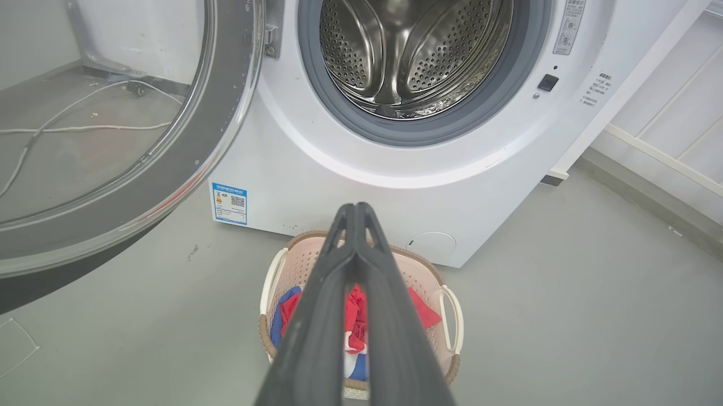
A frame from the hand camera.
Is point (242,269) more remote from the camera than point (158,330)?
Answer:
yes
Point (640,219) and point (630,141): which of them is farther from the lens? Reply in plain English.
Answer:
Looks like point (630,141).
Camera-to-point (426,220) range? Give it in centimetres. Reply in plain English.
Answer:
Close to 59 cm.
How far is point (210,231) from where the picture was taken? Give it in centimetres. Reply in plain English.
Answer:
Estimated at 63 cm.
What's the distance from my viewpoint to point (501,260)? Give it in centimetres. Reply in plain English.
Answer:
The camera is 82 cm from point (501,260).
